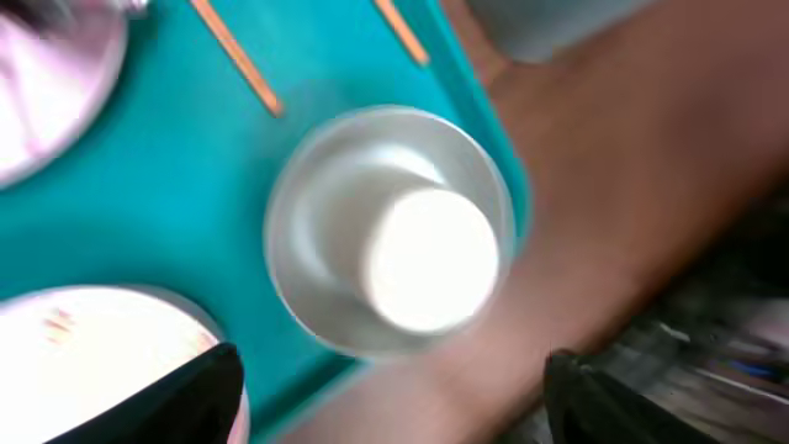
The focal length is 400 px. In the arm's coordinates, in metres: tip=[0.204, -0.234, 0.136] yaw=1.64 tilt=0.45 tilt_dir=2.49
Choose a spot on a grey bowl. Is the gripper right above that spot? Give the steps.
Grey bowl: pixel (321, 222)
Spot straight below the gripper: (325, 262)
Gap right in the image ≈ -0.002 m
Gap up in the image ≈ 0.020 m
Image right, in the arm's axes = (cos(yaw), sin(yaw)) = (cos(1.64), sin(1.64)) = (-0.069, 0.998)
Image up, in the arm's axes = (-sin(yaw), cos(yaw)) = (-0.998, -0.069)
Move = gap right · image right + gap up · image up = -0.002 · (-0.069, 0.998) + 0.020 · (-0.998, -0.069) = (-0.020, -0.003) m
Target = tip + move = (0.204, -0.234) + (-0.020, -0.003) = (0.184, -0.237) m
Length of the move = √((-0.020)² + (-0.003)²) = 0.02022 m
Lined up (within 0.02 m)? 0.02022 ≥ 0.02, so no
